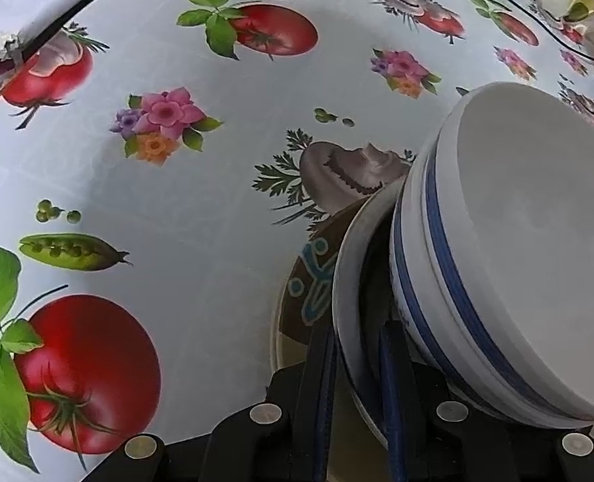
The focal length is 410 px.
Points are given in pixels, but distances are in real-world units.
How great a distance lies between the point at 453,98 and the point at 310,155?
143 mm

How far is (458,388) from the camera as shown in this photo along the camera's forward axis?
9.2 cm

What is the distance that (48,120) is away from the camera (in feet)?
0.63

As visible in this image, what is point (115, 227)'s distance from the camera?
0.18 m

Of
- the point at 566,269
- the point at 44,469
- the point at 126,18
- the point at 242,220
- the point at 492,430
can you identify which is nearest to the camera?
the point at 492,430

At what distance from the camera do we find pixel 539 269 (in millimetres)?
93

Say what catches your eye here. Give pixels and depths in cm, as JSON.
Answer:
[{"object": "white plate", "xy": [349, 289], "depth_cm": 11.8}, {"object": "patterned brown-and-teal plate", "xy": [305, 289], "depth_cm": 15.1}, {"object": "vegetable-print tablecloth", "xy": [144, 183], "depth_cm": 19.2}]

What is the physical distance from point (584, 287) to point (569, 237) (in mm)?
17

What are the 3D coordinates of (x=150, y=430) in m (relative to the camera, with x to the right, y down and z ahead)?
(-0.061, 0.075, 0.144)

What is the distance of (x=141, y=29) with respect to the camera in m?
0.24

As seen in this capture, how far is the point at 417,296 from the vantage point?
3.68 inches

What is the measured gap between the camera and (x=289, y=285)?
0.15m

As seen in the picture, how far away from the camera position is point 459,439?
0.07m

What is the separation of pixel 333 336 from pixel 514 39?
458 millimetres

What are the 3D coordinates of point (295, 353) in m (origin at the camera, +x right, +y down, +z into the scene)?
(-0.001, 0.039, 0.140)

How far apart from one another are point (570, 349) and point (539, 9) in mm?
647

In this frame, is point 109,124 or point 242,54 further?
point 242,54

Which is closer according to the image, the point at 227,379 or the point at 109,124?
the point at 227,379
